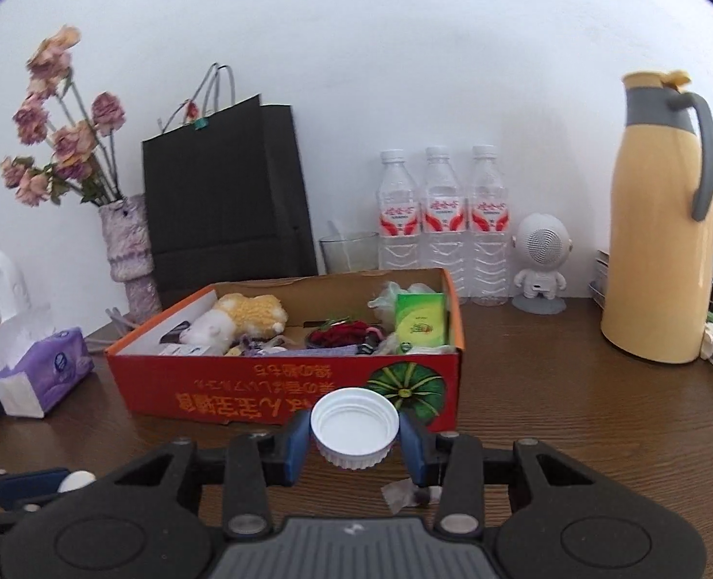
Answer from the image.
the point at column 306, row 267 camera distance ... 0.54 m.
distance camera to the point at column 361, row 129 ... 0.51 m.
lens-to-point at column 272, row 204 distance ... 0.45 m.
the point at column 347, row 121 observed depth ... 0.51 m.
